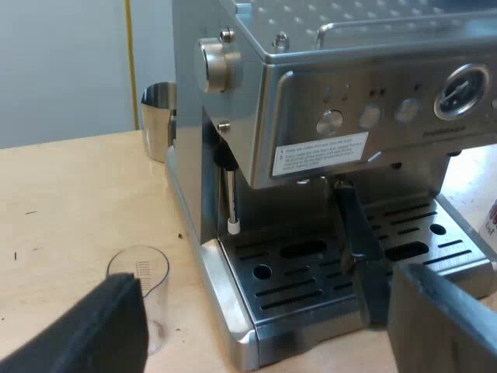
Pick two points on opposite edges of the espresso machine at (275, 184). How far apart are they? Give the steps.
True span ≈ 33.1 cm
Edges: (173, 184), (441, 184)
Span in pixels = 441 - 173 = 268 px
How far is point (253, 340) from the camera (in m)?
0.426
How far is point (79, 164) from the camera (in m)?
0.652
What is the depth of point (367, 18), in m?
0.298
